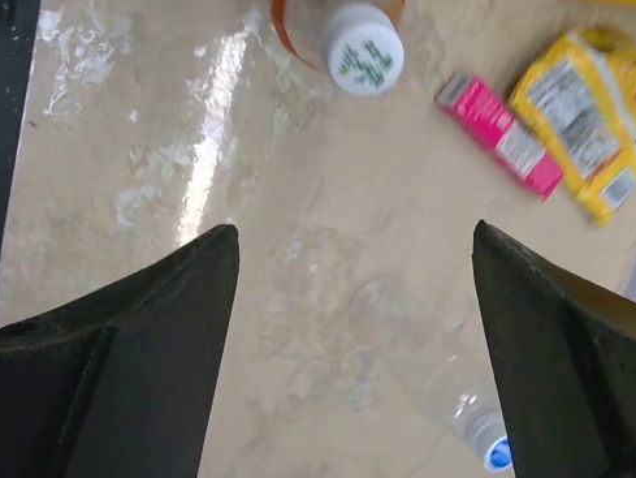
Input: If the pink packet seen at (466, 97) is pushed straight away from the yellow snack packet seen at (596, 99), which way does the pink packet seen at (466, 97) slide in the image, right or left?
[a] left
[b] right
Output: [a] left
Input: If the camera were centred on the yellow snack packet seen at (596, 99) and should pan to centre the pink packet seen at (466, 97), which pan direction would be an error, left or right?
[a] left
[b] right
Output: [b] right
